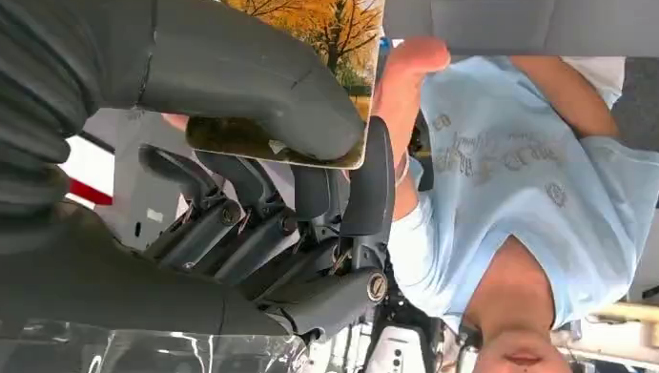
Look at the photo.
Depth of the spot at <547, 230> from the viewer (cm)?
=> 65 cm
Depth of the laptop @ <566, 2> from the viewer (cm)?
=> 38 cm
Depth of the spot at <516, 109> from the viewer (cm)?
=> 70 cm
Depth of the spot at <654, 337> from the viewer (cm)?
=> 193 cm
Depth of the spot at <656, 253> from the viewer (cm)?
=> 215 cm
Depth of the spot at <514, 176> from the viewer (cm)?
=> 67 cm
